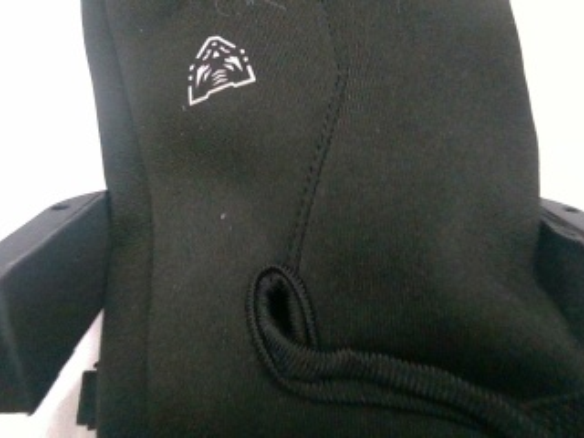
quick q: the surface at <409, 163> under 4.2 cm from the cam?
No.
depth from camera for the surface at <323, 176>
9.1 cm.
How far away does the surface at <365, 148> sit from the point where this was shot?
9.3 cm.
